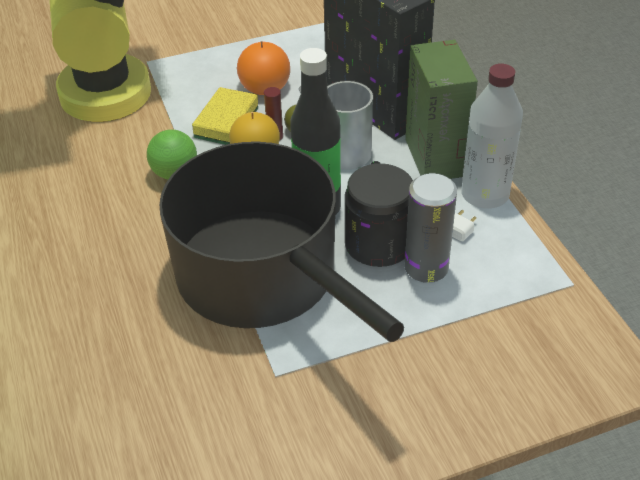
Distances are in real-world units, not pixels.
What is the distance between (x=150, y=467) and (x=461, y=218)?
48.5cm

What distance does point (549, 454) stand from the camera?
194.4 cm

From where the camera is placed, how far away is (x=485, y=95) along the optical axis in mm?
1109

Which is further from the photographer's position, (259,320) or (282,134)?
(282,134)

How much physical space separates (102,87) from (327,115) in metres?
0.415

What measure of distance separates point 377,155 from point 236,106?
21.6 centimetres

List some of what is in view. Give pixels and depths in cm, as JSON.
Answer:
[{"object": "sponge", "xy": [223, 114], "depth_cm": 131.5}, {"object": "bottle", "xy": [317, 118], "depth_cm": 108.7}]

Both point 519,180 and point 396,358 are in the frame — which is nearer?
point 396,358

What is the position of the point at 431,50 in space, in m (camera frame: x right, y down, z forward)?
(0.142, -0.241, 1.185)

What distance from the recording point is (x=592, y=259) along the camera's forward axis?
233.3 cm

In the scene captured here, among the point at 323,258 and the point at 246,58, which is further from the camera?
the point at 246,58

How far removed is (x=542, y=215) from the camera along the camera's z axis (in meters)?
2.448

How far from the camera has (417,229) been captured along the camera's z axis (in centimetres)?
105.5

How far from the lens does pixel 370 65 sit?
4.151ft

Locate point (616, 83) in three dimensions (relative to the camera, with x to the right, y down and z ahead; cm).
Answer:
(90.5, -47.8, 284.8)

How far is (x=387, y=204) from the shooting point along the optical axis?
3.492ft

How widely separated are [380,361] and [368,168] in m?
0.231

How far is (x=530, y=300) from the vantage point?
1096 mm
